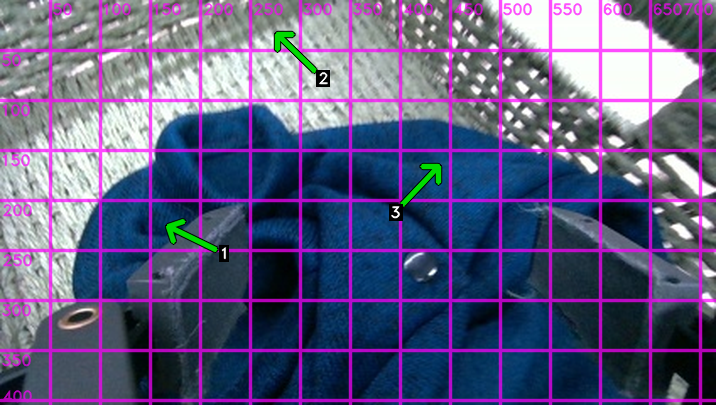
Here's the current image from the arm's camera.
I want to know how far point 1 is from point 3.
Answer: 0.110 meters
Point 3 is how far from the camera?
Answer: 0.146 meters
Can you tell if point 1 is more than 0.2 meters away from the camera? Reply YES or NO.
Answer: NO
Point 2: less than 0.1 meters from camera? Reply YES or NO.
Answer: NO
